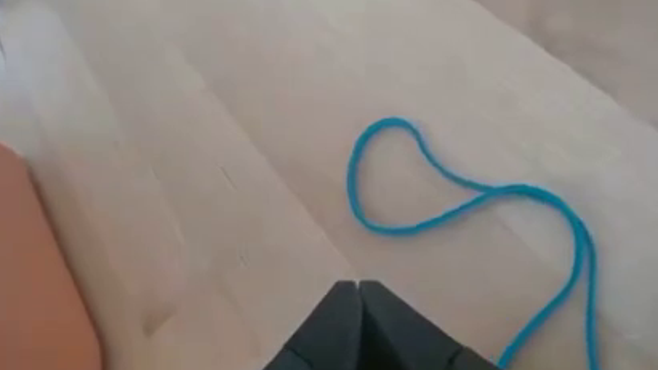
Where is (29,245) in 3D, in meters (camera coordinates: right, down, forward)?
(-0.143, 0.029, 0.240)

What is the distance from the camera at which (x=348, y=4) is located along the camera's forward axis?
0.210 metres

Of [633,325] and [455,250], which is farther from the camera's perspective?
[455,250]

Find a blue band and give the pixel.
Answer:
[492,191]

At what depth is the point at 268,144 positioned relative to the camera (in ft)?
0.700

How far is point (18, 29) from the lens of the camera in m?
0.346

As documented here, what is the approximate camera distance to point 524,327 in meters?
0.149

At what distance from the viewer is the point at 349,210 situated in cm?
18.7

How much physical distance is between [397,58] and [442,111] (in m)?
0.029

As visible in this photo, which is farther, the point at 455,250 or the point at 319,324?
the point at 455,250

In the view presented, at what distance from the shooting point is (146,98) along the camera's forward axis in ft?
0.853

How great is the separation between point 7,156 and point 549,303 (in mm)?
286

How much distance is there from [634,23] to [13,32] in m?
0.361

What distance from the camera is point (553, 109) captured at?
0.525 ft

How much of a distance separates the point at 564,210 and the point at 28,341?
0.196 m

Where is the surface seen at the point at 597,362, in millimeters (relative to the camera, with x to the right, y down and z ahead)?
(72, 48, 138)

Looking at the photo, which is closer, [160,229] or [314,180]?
[314,180]

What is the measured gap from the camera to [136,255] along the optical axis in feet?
0.779
